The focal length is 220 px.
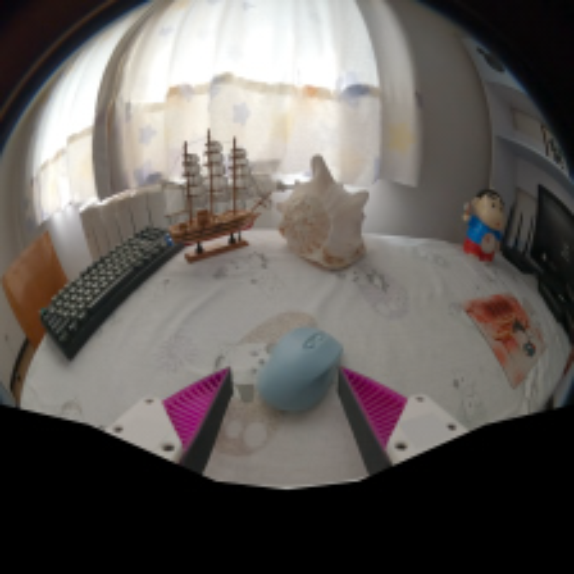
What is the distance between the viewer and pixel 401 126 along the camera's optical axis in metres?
0.497

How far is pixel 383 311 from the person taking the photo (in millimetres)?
299

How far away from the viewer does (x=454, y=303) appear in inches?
12.29

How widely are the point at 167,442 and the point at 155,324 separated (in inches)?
9.13

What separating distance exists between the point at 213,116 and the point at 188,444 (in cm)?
69.4

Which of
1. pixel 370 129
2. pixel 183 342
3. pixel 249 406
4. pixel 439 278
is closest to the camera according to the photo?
pixel 249 406

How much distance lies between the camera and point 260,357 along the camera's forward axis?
0.760 ft

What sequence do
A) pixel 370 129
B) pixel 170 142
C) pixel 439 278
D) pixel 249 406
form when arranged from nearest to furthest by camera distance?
pixel 249 406
pixel 439 278
pixel 370 129
pixel 170 142

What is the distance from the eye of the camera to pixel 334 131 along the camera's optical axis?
1.656ft

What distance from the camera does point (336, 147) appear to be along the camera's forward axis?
0.529 m

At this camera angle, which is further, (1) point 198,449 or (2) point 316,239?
(2) point 316,239

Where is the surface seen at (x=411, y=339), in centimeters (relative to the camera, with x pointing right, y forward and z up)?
(16.1, 25.3, -6.9)

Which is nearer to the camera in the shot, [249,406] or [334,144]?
[249,406]

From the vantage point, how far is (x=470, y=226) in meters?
0.465

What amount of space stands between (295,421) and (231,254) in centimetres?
32.6

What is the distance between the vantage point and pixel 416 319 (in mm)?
285

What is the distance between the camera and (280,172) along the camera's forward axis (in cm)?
62.3

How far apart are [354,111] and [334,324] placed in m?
0.548

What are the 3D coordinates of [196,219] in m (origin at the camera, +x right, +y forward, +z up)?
(-0.161, 0.362, 0.118)

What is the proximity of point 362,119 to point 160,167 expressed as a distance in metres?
0.654

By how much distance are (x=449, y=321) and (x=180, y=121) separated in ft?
2.660

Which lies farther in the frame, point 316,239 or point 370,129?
point 370,129

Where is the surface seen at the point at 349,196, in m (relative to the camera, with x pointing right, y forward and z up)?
(0.107, 0.350, 0.153)
